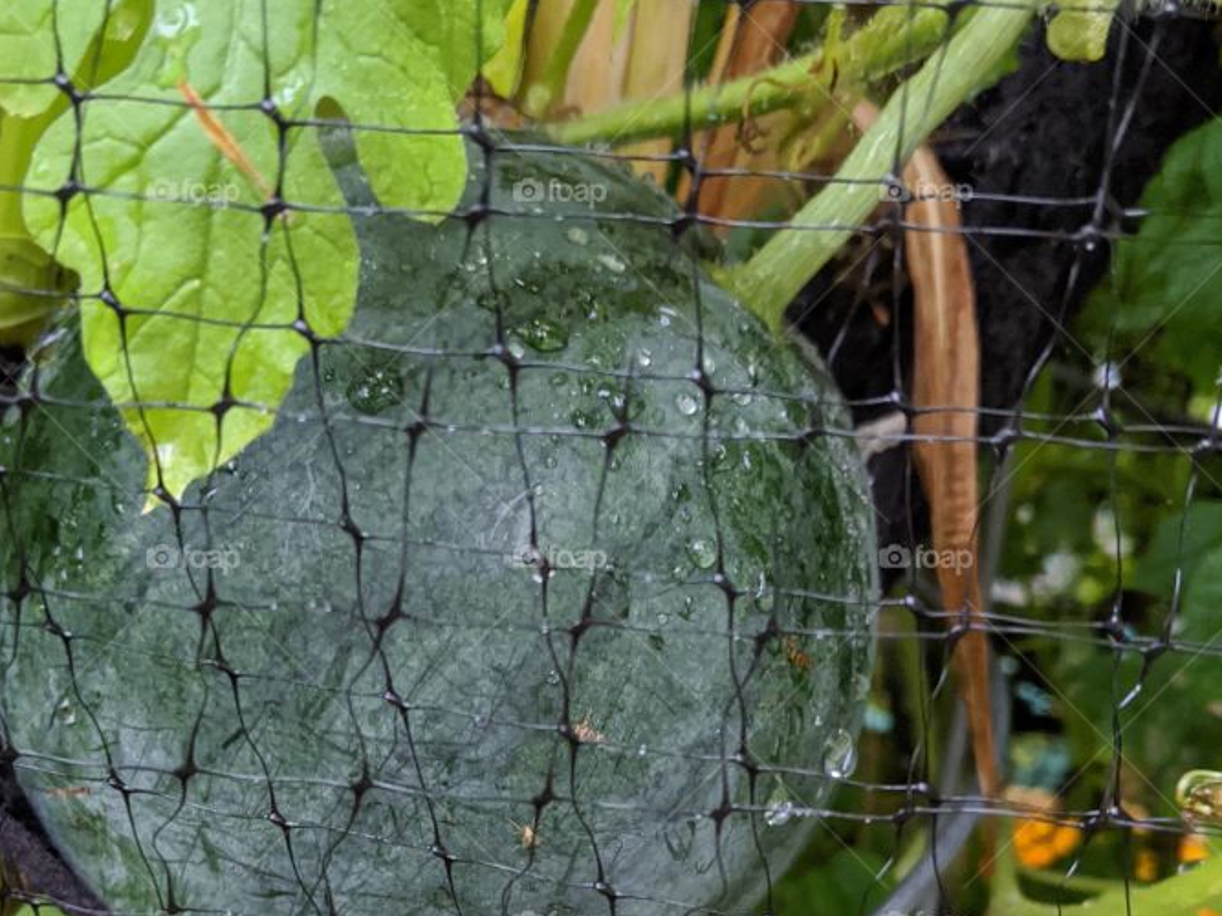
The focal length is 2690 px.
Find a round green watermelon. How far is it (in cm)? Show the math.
Pixel: (449, 632)
Edges: (98, 885), (823, 372)
Span in the image = sqrt((823 - 98)^2 + (885 - 372)^2) = 888 px
Physical span ≈ 17.2 cm
Depth = focal length * physical span / span in the image = 2690 * 17.2 / 888 = 52.1 cm
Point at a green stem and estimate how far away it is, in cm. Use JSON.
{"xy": [920, 107], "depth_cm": 53.5}
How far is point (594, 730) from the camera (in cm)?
51.6
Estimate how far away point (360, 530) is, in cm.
50.5
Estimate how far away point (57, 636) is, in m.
0.532
